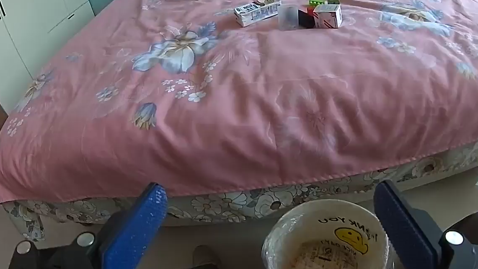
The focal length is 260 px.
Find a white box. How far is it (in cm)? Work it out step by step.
Location: (328, 16)
Edges: (314, 15), (342, 15)
Span in pixels = 342 - 314 = 28 px
Actual span ≈ 6.3 cm
Depth = focal length · actual span / span in pixels = 260 · 6.3 / 28 = 58.5 cm
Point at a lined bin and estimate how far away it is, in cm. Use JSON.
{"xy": [327, 258], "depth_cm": 66.1}
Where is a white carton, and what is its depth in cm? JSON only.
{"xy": [257, 11], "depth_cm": 62.1}
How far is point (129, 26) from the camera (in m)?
0.803
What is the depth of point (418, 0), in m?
0.659
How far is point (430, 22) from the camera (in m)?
0.547
